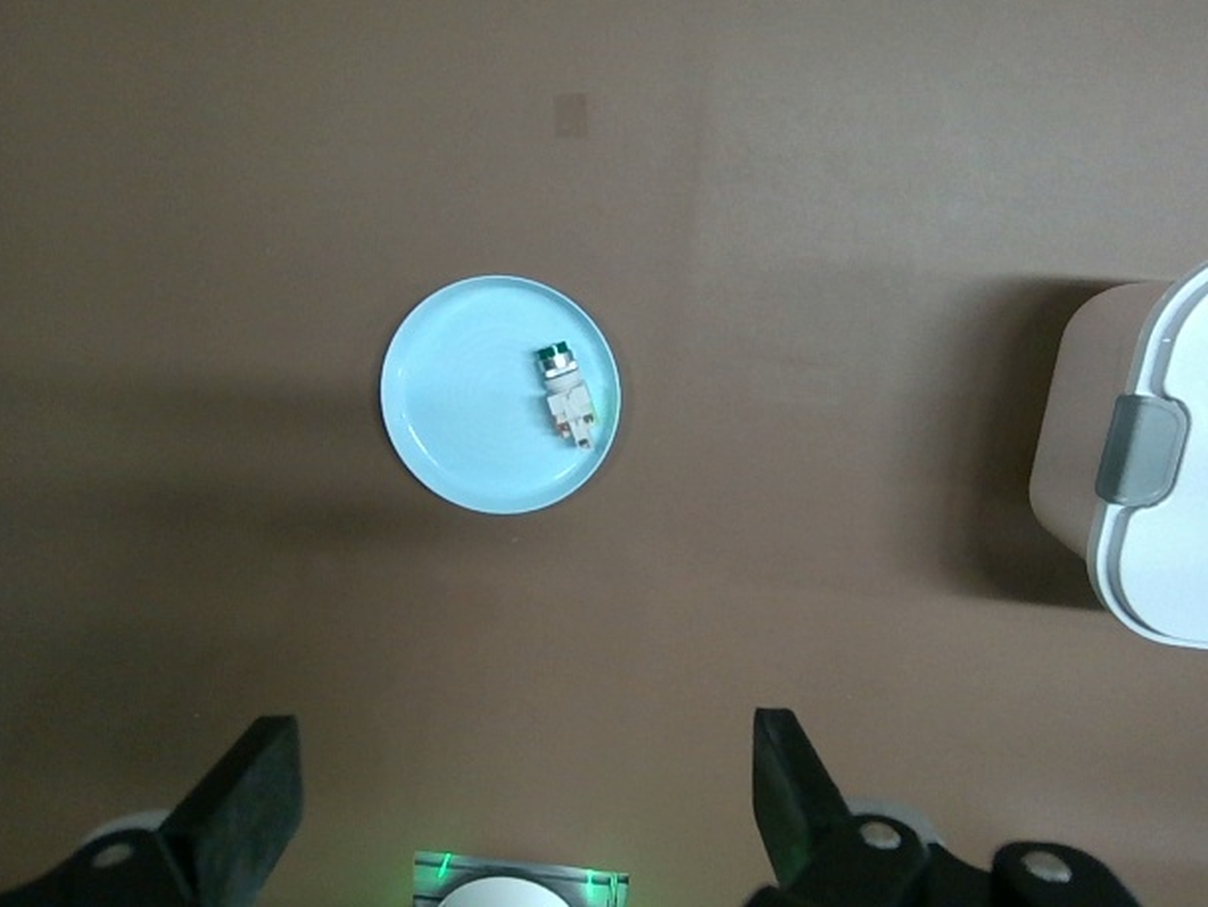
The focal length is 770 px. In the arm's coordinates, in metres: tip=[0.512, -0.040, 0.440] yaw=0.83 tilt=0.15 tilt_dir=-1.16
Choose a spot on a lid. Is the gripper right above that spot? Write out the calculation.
Lid: pixel (1149, 548)
Spot straight below the gripper: (601, 393)
Offset right in the picture ≈ 0.328 m
Offset up in the picture ≈ -0.071 m
Picture right, in the arm's axes = (cos(yaw), sin(yaw)) = (cos(0.83), sin(0.83)) = (0.675, 0.738)
Picture up, in the arm's axes = (-sin(yaw), cos(yaw)) = (-0.738, 0.675)
Move = offset right × picture right + offset up × picture up = 0.328 × (0.675, 0.738) + (-0.071) × (-0.738, 0.675) = (0.274, 0.194) m
Goal = tip + move = (0.512, -0.040) + (0.274, 0.194) = (0.786, 0.154) m
Length of the move = √(0.274² + 0.194²) = 0.336 m
Lined up (within 0.02 m)? 0.336 ≥ 0.02, so no
